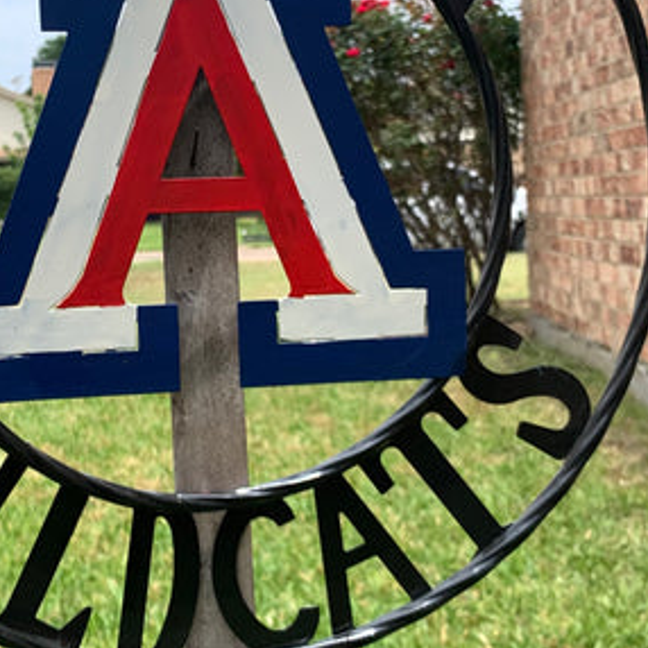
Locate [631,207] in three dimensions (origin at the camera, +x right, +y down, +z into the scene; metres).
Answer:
(1.46, -0.56, 5.74)

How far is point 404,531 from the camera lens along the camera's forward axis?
3881mm

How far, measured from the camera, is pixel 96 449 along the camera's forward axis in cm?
518

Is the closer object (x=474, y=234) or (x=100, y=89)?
(x=100, y=89)

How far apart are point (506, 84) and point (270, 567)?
5.77 meters

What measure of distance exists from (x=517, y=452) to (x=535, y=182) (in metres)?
3.32

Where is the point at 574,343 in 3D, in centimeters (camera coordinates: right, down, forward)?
(145, 10, 704)

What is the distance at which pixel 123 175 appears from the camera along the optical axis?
1407 mm

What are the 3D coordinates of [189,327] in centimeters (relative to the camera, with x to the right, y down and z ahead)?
(-17, 0, 152)

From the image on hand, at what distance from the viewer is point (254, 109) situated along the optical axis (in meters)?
1.43

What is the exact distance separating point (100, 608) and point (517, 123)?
671 centimetres

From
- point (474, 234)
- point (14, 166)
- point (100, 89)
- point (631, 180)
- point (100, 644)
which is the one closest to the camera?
point (100, 89)

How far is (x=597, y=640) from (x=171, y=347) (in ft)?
6.39

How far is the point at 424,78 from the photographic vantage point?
27.9 ft

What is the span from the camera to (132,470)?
15.7ft

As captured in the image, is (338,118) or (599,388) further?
(599,388)

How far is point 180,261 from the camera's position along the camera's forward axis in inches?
59.5

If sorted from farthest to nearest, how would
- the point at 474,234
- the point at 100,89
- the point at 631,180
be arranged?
the point at 474,234
the point at 631,180
the point at 100,89

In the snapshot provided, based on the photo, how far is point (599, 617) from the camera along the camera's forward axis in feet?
10.4

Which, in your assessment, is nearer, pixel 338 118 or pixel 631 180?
pixel 338 118

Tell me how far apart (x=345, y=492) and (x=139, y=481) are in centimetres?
307

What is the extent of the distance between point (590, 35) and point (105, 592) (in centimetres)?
415

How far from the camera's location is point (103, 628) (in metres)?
3.21
